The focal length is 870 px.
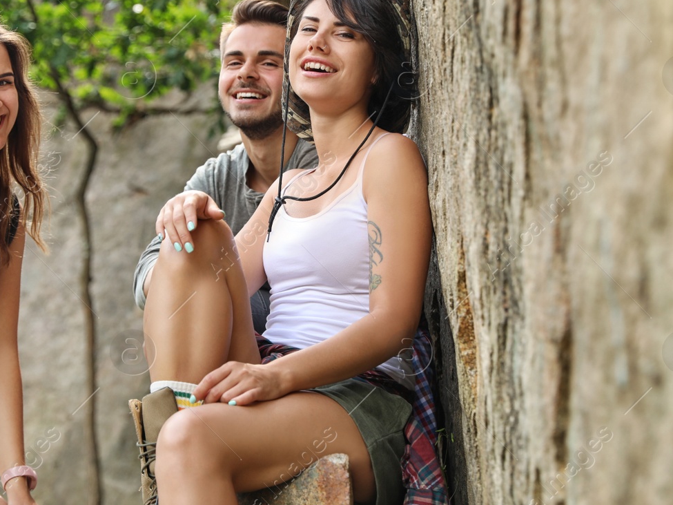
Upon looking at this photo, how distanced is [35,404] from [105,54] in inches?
129

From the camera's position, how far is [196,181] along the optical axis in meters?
3.54

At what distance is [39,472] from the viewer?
290 inches

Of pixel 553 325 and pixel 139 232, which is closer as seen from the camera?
pixel 553 325

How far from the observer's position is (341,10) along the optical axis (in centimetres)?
256

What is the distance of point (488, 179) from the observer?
1491 millimetres

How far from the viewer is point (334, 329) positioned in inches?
92.7

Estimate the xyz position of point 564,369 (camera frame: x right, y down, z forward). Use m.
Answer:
(0.29, 0.15, 1.15)

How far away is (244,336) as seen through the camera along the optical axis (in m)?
2.40

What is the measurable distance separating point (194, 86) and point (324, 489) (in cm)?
444

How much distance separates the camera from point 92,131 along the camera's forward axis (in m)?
8.28

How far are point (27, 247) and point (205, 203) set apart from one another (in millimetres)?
5950

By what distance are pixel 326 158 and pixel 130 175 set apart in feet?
18.3

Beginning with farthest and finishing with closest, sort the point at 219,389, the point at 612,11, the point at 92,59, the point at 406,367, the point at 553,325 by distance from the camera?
1. the point at 92,59
2. the point at 406,367
3. the point at 219,389
4. the point at 553,325
5. the point at 612,11

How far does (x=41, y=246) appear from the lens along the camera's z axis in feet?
9.42

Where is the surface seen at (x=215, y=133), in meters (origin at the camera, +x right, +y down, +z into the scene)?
(-0.95, -0.93, 6.72)

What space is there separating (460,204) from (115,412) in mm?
6070

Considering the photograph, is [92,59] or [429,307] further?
[92,59]

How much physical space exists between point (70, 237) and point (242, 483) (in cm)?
639

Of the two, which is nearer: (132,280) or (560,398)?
(560,398)

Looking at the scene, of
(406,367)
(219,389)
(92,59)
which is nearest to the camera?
(219,389)

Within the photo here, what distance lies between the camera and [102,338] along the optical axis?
24.8 ft

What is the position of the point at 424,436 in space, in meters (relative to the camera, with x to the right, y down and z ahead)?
(0.22, 0.47, 2.26)
